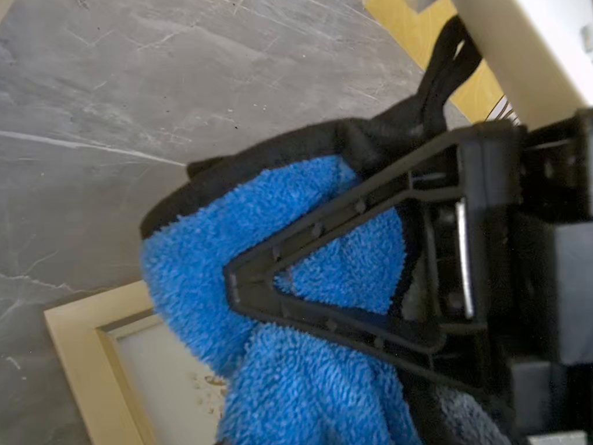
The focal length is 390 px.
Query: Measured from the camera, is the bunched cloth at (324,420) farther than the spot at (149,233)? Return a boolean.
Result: false
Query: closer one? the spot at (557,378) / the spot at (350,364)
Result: The spot at (557,378).
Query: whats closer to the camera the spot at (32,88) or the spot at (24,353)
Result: The spot at (24,353) is closer to the camera.
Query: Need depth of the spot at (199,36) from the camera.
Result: Maybe 46.6 centimetres.
